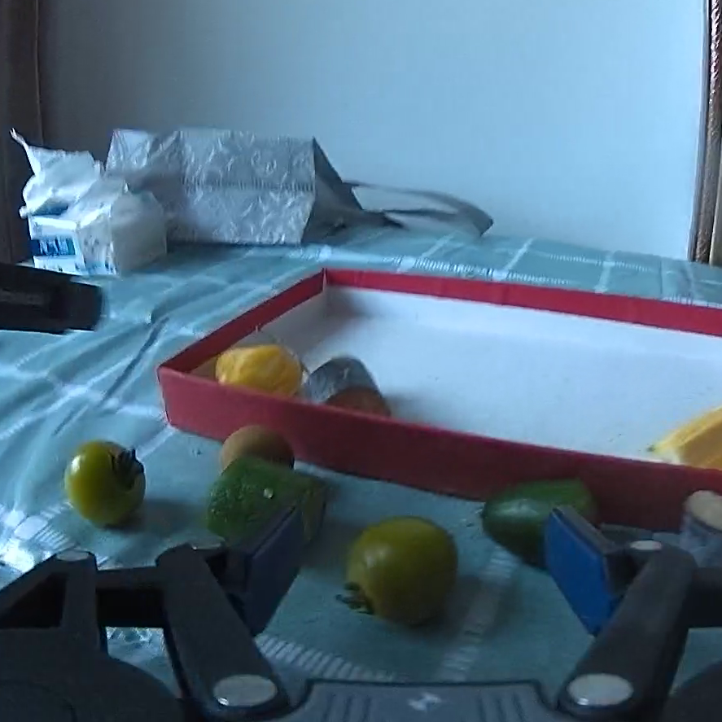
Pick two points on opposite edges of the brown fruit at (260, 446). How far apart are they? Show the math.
True size ≈ 2.9 cm
Edge pixels: (221, 448), (290, 445)
Size in the image = sqrt((290 - 221)^2 + (448 - 445)^2) = 69 px
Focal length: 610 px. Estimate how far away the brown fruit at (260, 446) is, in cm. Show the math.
Depth = focal length * true size / size in the image = 610 * 2.9 / 69 = 25.6 cm
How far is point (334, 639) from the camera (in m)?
0.177
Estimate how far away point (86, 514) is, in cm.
21.5
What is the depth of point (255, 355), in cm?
31.2
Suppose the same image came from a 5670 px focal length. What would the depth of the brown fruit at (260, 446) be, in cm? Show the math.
Depth = focal length * true size / size in the image = 5670 * 2.9 / 69 = 238.3 cm
